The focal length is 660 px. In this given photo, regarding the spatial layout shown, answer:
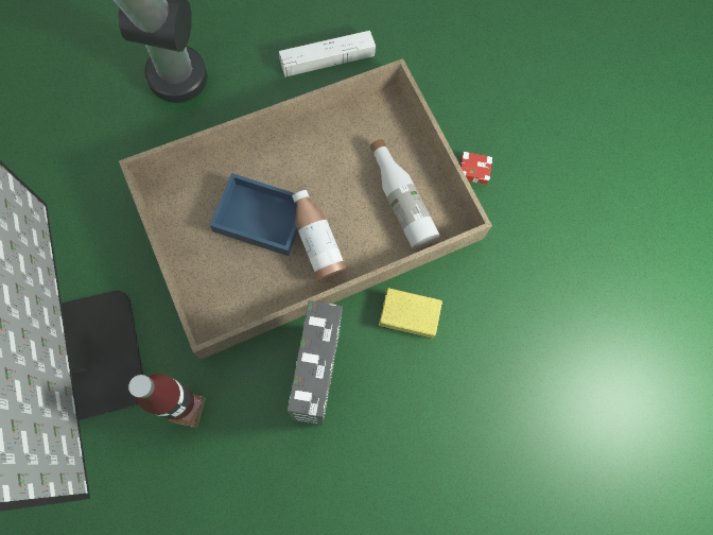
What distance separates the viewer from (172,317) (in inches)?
49.30

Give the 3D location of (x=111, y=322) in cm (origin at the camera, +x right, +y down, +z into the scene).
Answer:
(-45.3, 10.1, 123.5)

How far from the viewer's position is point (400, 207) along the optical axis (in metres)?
1.280

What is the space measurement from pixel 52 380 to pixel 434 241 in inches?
28.53

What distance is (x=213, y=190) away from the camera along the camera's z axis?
52.27 inches

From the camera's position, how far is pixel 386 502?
117.3 centimetres

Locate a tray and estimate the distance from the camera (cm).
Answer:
(257, 214), 131.4 cm

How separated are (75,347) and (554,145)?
3.363 feet

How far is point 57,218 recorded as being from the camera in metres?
1.299

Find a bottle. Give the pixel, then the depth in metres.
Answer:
(404,200), 1.277 metres

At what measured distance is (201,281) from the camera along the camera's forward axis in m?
1.272

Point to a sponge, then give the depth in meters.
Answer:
[410, 313], 1.238 meters

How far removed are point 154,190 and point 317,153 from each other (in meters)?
0.335

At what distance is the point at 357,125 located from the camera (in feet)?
4.544

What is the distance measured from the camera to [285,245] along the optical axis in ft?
4.143

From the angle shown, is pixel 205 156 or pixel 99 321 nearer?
pixel 99 321

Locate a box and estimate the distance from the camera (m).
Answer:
[315, 362], 1.028 m

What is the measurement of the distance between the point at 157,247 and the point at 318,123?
42.4 cm

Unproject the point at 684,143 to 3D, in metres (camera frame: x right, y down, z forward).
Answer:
(0.716, -0.270, 1.413)

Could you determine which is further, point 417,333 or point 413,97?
point 413,97
